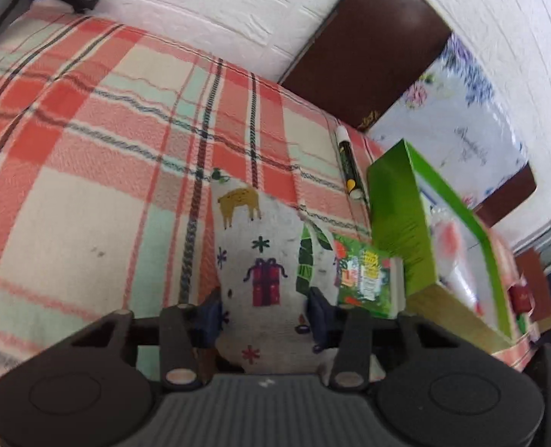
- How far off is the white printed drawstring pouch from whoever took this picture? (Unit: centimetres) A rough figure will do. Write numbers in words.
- thirteen centimetres
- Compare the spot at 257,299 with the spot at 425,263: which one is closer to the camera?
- the spot at 257,299
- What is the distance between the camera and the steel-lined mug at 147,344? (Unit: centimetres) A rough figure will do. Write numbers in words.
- no steel-lined mug in this image
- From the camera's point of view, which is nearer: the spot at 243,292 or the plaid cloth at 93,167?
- the spot at 243,292
